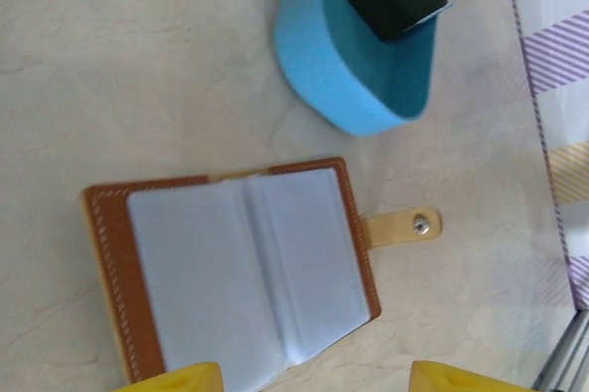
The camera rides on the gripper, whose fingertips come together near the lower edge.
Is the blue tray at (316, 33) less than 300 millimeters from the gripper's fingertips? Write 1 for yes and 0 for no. 1
